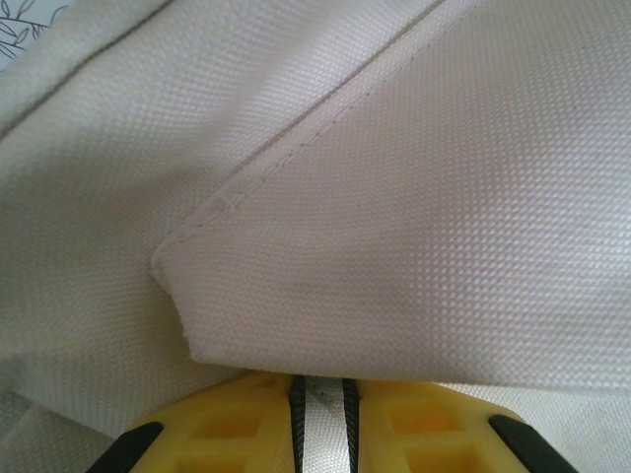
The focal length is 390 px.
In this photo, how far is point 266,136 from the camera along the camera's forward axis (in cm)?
8.5

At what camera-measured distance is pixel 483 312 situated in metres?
0.062

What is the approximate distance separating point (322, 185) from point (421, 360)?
4.0cm

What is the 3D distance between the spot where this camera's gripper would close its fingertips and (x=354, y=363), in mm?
33

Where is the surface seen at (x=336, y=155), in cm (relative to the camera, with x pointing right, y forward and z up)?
(0.4, 8.5, 1.8)

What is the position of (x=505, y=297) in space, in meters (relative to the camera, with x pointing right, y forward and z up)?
(0.030, 0.062, -0.010)

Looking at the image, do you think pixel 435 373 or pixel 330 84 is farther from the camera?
pixel 330 84

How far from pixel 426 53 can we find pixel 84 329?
96mm

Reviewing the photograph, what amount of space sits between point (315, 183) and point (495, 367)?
0.158 ft

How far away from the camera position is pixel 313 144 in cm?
8.7

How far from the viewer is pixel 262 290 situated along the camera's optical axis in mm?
69

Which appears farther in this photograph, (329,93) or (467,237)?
(329,93)

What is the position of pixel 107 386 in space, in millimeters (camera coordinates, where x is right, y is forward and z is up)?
(-40, 73, -29)

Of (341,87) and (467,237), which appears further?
(341,87)

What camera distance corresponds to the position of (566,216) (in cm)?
6.5

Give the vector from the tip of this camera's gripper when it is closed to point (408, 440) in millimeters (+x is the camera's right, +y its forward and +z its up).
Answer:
(12, -35, 3)

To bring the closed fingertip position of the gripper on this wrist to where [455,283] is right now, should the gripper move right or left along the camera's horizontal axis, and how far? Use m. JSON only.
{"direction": "right", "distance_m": 0.021}

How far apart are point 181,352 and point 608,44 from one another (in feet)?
0.342

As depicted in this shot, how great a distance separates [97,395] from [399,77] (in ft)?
0.308

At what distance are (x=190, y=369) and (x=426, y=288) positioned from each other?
0.165ft

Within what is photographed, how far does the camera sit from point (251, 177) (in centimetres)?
8.3

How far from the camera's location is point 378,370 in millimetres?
64

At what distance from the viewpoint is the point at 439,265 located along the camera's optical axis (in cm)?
6.5

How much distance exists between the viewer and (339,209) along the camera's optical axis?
78 millimetres
